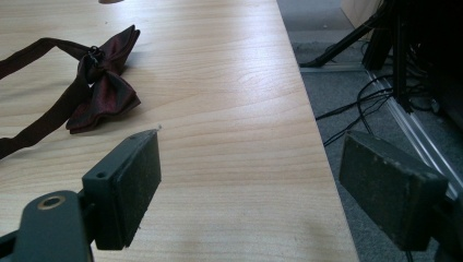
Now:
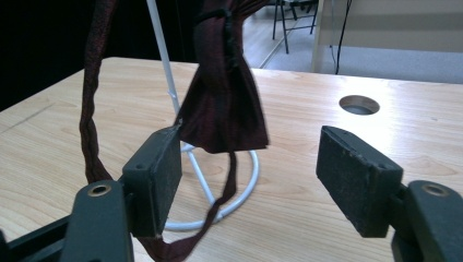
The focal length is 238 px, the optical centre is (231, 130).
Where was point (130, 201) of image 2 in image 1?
on the gripper
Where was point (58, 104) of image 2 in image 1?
out of view
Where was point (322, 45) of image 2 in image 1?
out of view
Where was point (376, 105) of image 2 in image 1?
out of view
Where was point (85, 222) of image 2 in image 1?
on the gripper
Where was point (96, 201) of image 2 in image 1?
on the gripper
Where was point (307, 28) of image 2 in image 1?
out of view
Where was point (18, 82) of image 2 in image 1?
out of view
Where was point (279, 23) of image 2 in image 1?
out of view
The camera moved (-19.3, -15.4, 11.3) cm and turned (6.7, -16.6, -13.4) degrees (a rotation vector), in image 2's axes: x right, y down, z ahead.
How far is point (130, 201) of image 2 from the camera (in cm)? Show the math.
In image 1: it moves with the camera, so can't triangulate
Depth by eye ≈ 6.7 cm
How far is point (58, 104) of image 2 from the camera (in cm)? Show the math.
In image 1: out of view, so can't triangulate
Depth by eye ≈ 40.6 cm
